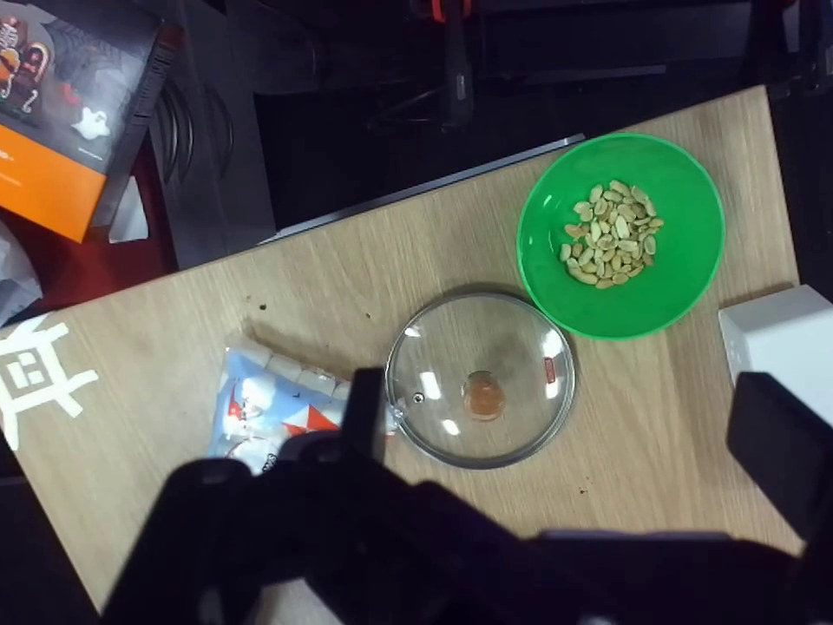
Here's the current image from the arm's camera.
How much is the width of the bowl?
roughly 154mm
